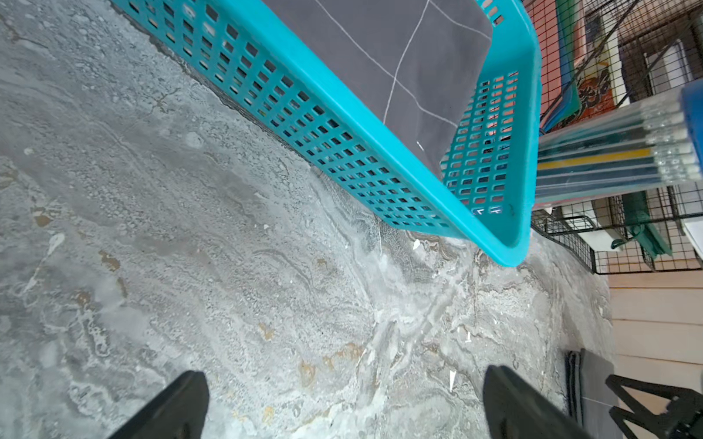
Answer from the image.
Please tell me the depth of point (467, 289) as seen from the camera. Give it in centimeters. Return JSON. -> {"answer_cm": 33.2}
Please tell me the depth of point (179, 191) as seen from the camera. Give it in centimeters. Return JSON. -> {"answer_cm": 17.8}
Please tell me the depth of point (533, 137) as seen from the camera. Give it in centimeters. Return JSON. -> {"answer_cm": 24.7}
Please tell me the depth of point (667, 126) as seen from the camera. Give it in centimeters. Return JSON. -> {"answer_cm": 20.6}
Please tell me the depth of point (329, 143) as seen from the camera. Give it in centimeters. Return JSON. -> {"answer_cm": 18.6}
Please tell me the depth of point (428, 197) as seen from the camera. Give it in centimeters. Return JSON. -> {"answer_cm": 16.1}
